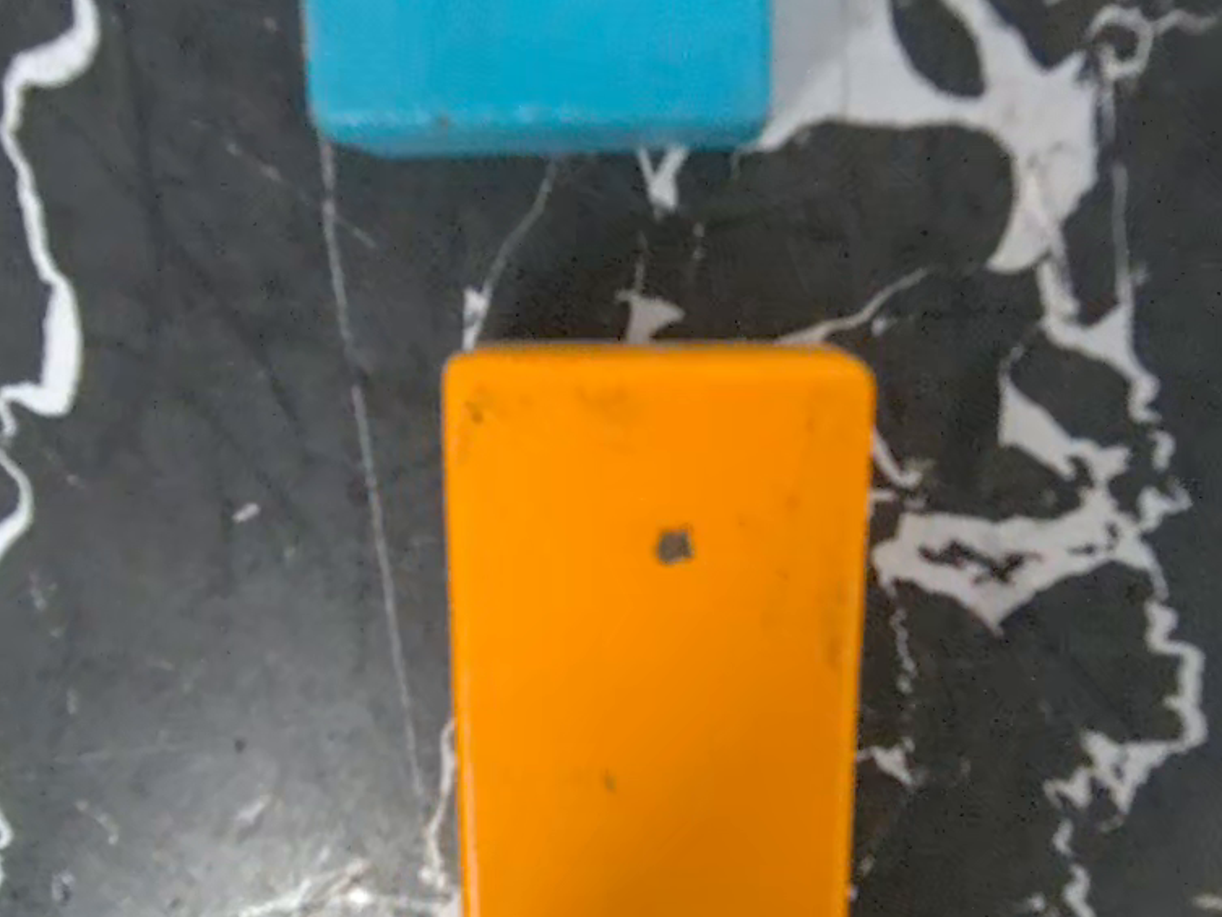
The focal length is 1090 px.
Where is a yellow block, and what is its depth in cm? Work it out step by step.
Position in the image: (659, 479)
Edges: (466, 904), (844, 904)
Size in the image = 844 - 466 = 378 px
True size ≈ 2.5 cm
Depth = focal length · true size / size in the image = 1090 · 2.5 / 378 = 7.2 cm
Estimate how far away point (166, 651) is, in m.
0.092
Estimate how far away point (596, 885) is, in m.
0.073
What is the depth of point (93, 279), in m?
0.086
